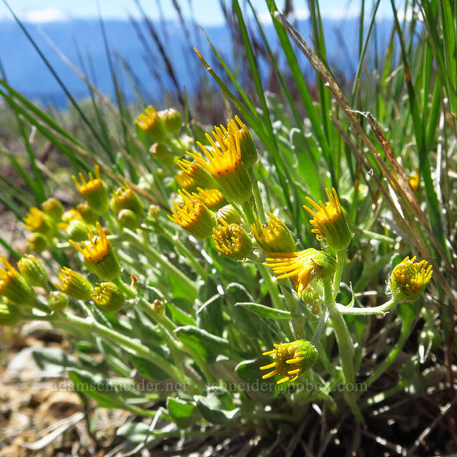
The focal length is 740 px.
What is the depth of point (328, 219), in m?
0.133
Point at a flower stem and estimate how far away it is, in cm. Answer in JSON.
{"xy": [342, 348], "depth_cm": 15.8}
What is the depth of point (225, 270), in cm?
19.0
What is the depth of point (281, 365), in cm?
13.7
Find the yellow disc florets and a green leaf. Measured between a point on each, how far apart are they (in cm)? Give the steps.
Yellow disc florets: pixel (302, 266), depth ≈ 12.7 cm
Green leaf: pixel (268, 311), depth ≈ 14.6 cm
Difference across the image ≈ 1.1 cm
Depth difference = 14.6 - 12.7 = 1.9 cm
Distance = sqrt(difference across the image^2 + depth difference^2) = sqrt(1.1^2 + 1.9^2) = 2.2 cm
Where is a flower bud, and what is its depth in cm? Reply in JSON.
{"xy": [330, 221], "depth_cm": 13.3}
